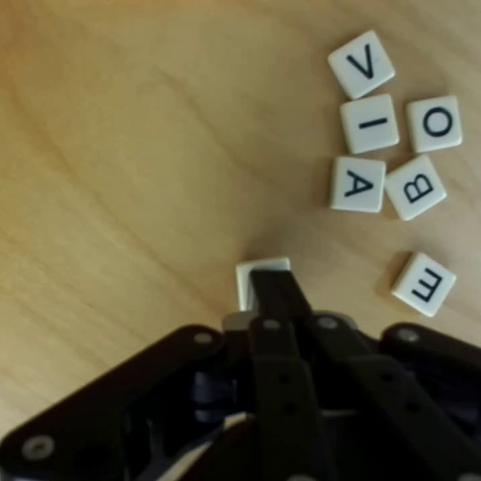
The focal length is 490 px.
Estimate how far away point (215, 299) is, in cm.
17.7
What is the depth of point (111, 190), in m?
0.170
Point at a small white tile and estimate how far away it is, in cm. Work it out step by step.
Location: (359, 61)
Endpoints: (338, 79), (385, 51)
Span in pixels = √((385 - 338)² + (79 - 51)²) = 55 px
Actual span ≈ 2.0 cm
Distance = focal length × actual span / span in pixels = 490 × 2.0 / 55 = 17.8 cm
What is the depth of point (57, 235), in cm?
16.9
